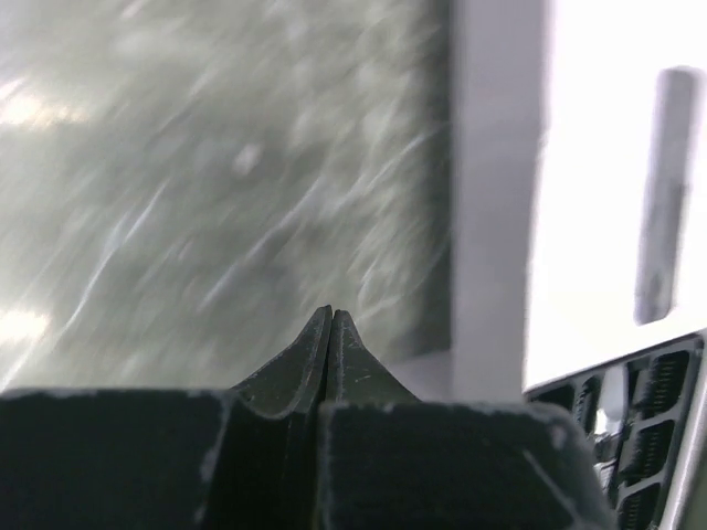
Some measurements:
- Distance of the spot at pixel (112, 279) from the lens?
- about 6.9 inches
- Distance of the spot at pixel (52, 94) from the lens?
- about 6.0 inches
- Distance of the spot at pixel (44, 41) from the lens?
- about 5.8 inches
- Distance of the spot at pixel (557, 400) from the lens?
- about 10.0 inches
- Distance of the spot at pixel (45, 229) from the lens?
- about 6.4 inches
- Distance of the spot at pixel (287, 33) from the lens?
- about 7.3 inches
